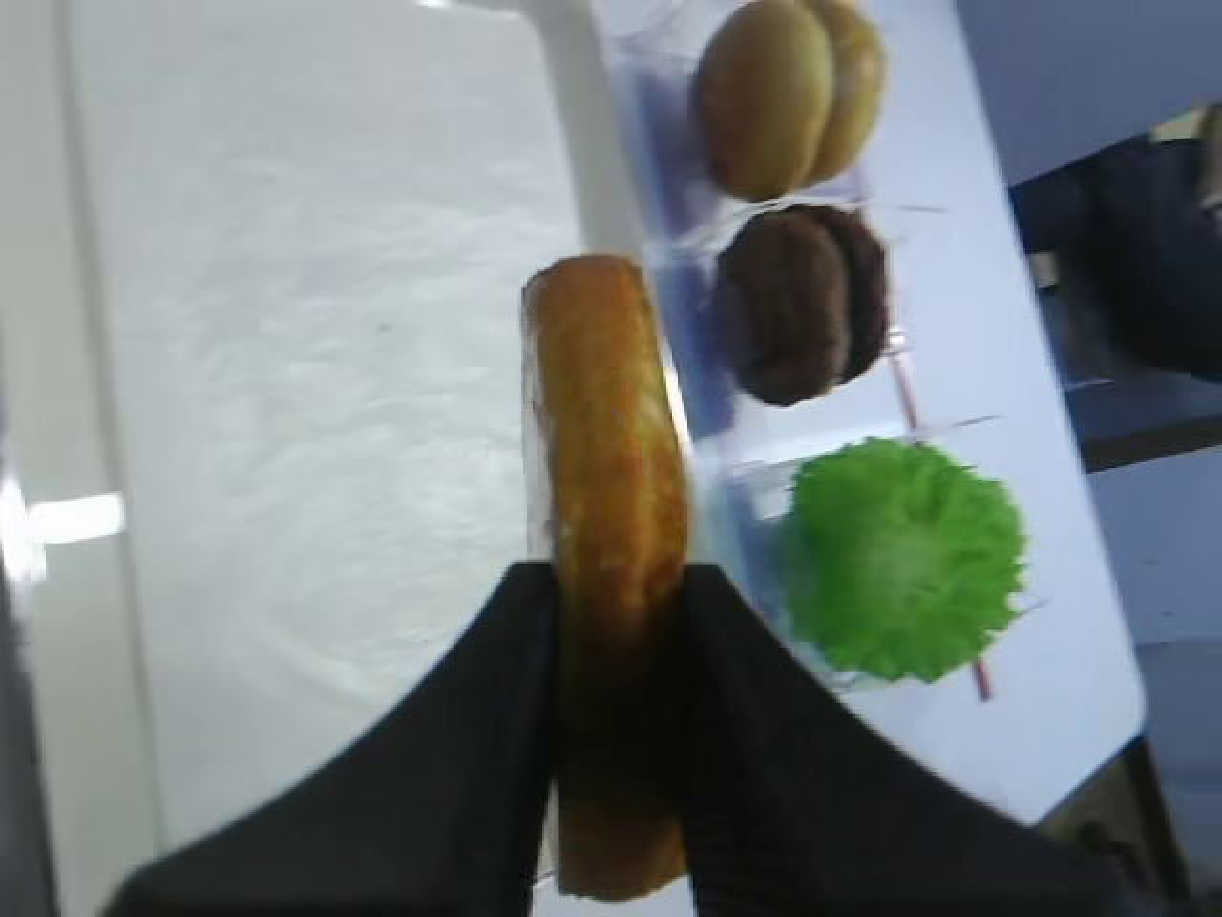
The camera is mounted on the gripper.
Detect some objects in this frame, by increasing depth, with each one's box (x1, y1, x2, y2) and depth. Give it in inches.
1. brown cookie: [785, 206, 890, 382], 16.4 in
2. green spiky ball: [781, 439, 1025, 682], 16.6 in
3. brown cookie: [712, 212, 850, 407], 16.8 in
4. tan potato: [804, 0, 888, 183], 17.1 in
5. tan potato: [693, 0, 836, 201], 17.2 in
6. clear plastic organizer: [594, 0, 991, 690], 18.5 in

